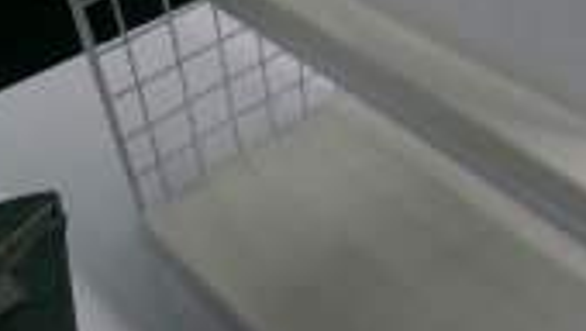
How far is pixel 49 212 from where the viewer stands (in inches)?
3.33

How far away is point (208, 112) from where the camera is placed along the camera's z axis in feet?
1.583

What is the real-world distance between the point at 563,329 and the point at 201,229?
18.8 cm

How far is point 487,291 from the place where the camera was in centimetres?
35.2

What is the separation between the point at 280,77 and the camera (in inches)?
19.78

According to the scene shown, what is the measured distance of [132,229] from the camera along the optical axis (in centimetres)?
42.1

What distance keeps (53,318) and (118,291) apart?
316 millimetres

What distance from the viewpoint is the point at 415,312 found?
13.69 inches

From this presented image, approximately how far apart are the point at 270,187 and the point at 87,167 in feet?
0.386

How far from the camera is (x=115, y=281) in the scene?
1.298 ft

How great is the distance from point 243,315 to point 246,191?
3.21 inches

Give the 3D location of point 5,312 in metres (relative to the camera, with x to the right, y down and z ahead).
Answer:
(-0.028, 0.014, 0.075)

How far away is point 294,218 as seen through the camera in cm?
39.8

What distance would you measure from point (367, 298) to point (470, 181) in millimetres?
96

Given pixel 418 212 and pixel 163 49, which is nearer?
pixel 418 212

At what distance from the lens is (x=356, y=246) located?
14.96 inches

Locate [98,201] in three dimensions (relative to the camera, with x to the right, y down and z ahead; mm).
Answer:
(-110, 21, 438)

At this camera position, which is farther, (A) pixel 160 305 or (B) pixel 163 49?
(B) pixel 163 49

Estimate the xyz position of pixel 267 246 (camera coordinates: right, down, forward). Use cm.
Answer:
(-1.2, 4.1, 38.6)

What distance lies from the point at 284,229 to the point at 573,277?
0.484 ft
